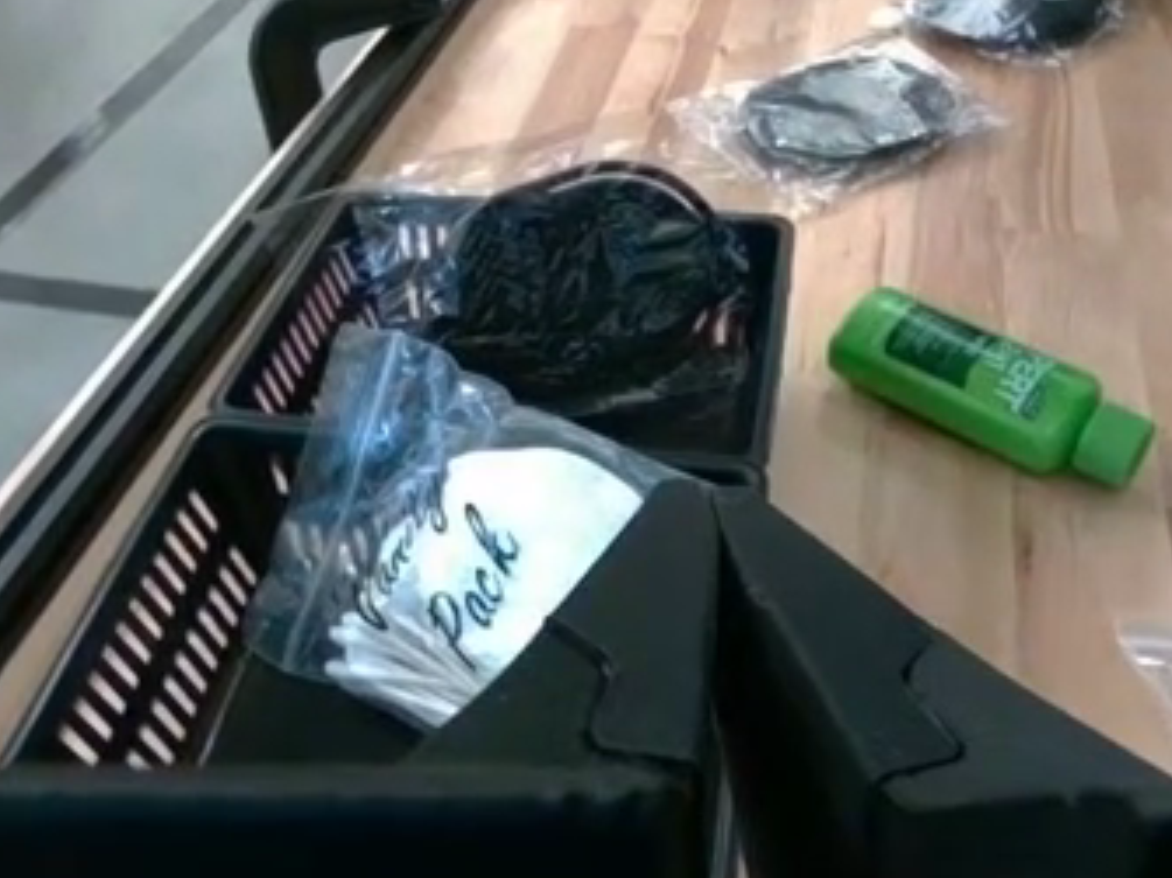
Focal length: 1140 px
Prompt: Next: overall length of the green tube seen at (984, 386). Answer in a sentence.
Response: A ruler laid along the green tube seen at (984, 386) would read about 10.0 cm.

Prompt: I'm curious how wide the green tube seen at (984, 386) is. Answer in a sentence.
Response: The real-world width of the green tube seen at (984, 386) is close to 3.5 cm.

